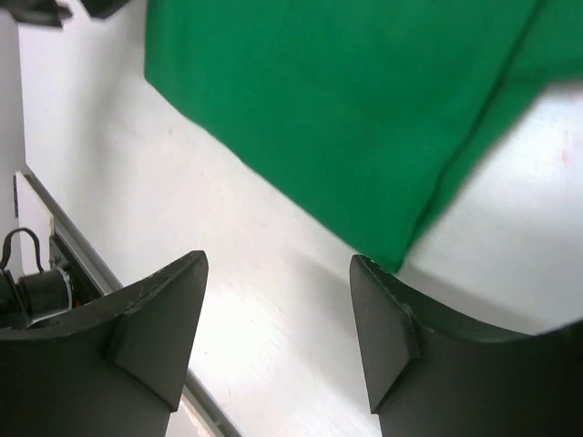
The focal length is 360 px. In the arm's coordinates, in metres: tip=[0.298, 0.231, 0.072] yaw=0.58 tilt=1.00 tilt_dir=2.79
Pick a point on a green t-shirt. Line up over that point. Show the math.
Green t-shirt: pixel (346, 109)
Where the gripper would land: (348, 245)
Error right in the image ≈ -0.002 m
Error up in the image ≈ 0.068 m
Image right, in the arm's axes = (cos(yaw), sin(yaw)) = (cos(0.58), sin(0.58)) = (0.836, 0.548)
Image up, in the arm's axes = (-sin(yaw), cos(yaw)) = (-0.548, 0.836)
Move = error right * image right + error up * image up = -0.002 * (0.836, 0.548) + 0.068 * (-0.548, 0.836) = (-0.039, 0.056) m
Target = tip + move = (0.298, 0.231) + (-0.039, 0.056) = (0.259, 0.287) m
Length of the move = sqrt((-0.039)^2 + 0.056^2) = 0.068 m
Lined up before moving (within 0.02 m)? 0.068 >= 0.02, so no
